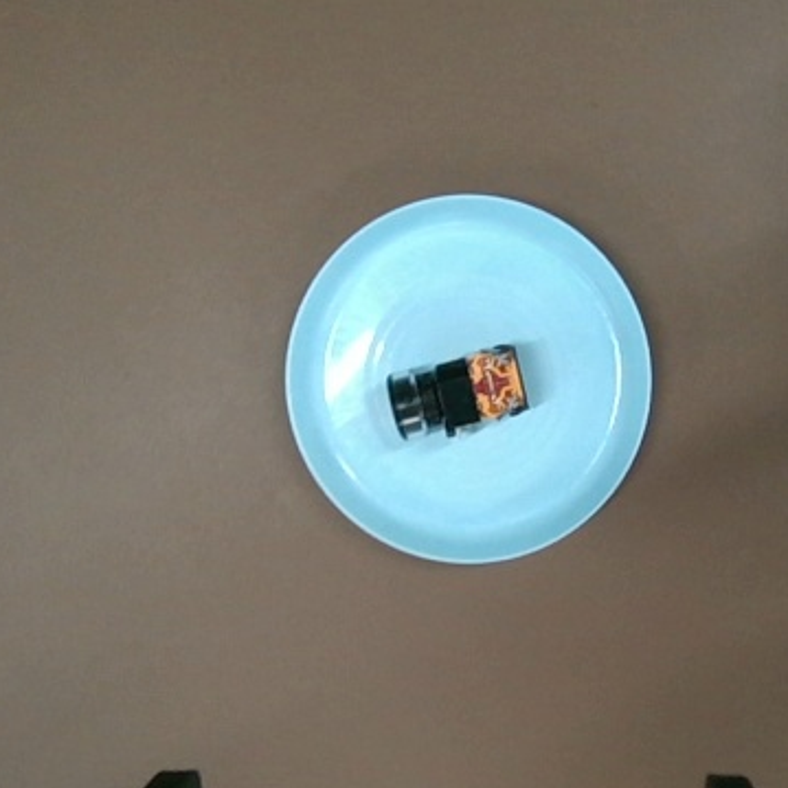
Operator: How wide is the blue plate at [444, 279] from the gripper's point of view? (Unit: millimetres)
Robot: 187 millimeters
Operator: Estimate how far from the lens the blue plate at [444, 279] is. (Unit: millimetres)
Robot: 435 millimeters
